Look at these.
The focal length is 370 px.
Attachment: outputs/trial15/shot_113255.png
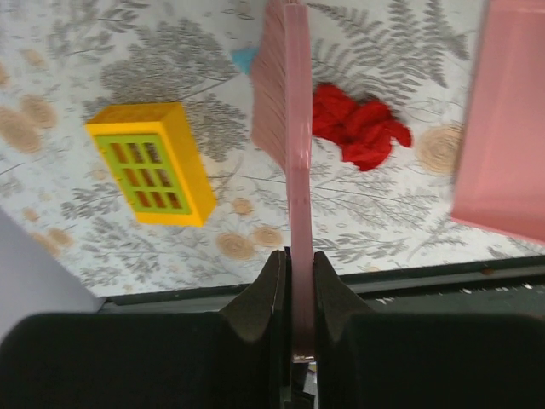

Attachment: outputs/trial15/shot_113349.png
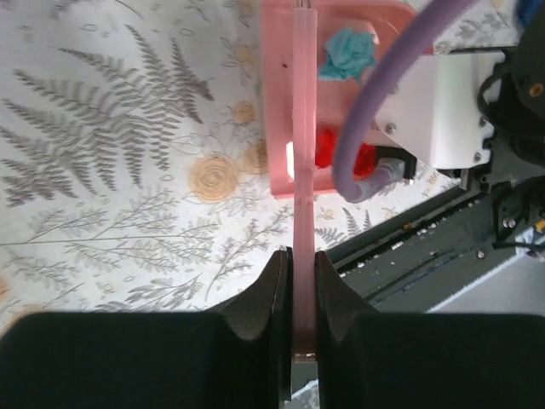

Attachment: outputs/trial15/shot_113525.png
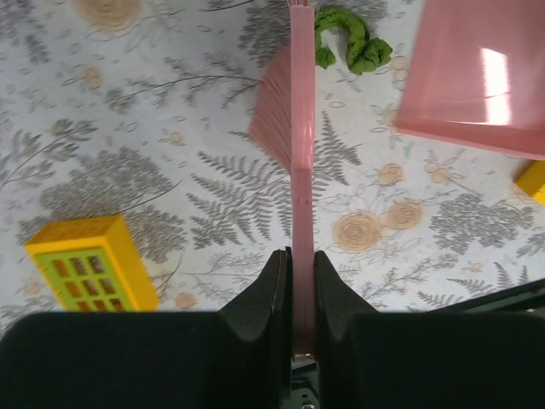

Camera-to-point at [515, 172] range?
264mm
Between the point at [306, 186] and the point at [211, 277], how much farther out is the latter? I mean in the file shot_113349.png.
201mm
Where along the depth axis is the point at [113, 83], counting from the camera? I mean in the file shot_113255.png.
287mm
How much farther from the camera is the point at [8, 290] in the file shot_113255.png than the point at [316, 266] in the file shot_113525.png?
357mm
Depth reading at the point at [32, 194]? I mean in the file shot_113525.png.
308mm
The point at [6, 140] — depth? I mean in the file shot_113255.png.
362mm
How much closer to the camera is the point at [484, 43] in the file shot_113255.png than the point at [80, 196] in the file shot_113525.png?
110mm
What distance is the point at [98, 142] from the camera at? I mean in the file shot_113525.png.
281mm
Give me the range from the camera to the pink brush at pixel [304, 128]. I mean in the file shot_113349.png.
131mm
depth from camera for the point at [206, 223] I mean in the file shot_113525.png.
309mm
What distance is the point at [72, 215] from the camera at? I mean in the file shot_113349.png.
279mm
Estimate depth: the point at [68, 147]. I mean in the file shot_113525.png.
285mm
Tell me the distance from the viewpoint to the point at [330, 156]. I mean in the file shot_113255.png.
271mm
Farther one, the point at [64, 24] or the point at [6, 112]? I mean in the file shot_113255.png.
the point at [6, 112]
